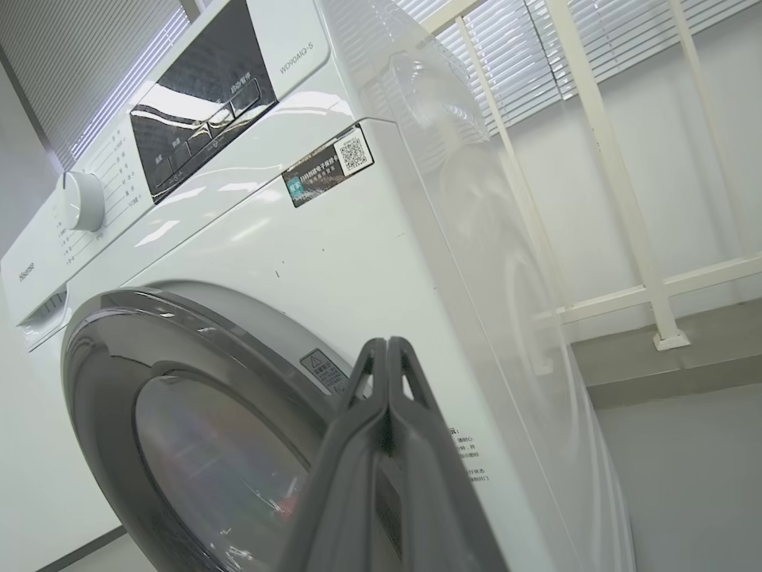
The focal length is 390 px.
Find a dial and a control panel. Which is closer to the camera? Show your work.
Dial: pixel (82, 202), depth ≈ 34.2 cm
Control panel: pixel (201, 95), depth ≈ 28.3 cm
Compare the depths: 28.3 < 34.2
Answer: control panel
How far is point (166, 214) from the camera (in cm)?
32.3
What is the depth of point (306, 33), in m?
0.229
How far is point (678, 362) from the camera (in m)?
0.876
